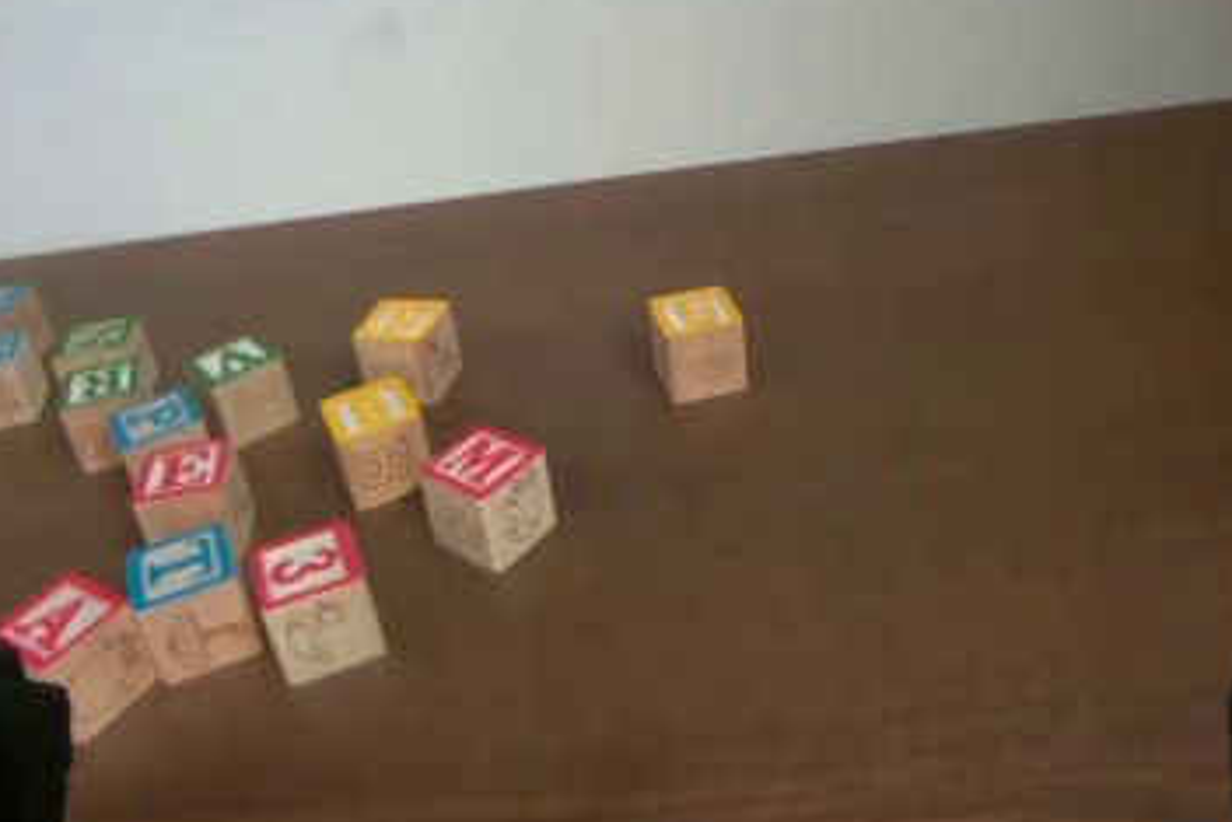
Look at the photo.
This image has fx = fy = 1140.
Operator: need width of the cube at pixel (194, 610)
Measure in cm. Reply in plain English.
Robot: To fit around the cube at pixel (194, 610), the fingers should spread 3.0 cm.
